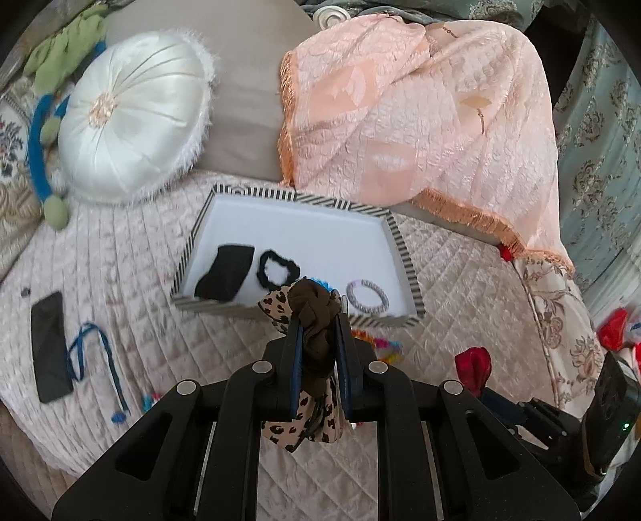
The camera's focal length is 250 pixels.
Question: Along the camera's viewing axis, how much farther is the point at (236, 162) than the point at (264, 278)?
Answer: About 18.7cm

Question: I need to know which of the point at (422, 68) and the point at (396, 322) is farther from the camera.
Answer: The point at (422, 68)

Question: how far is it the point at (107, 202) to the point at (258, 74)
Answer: About 38.7cm

